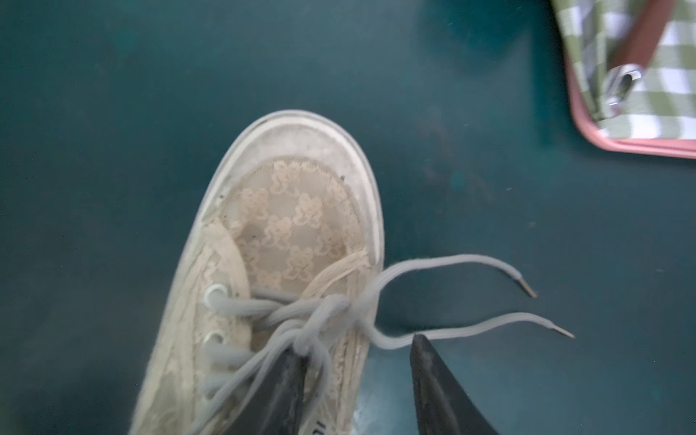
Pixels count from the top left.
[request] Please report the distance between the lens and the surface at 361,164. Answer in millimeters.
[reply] 153
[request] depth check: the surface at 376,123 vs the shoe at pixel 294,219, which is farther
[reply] surface at 376,123
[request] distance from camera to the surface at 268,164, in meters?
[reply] 0.143
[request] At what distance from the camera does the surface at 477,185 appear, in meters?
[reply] 0.188
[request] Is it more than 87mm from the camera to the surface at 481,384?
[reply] yes
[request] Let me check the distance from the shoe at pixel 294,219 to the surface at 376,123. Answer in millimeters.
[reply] 92
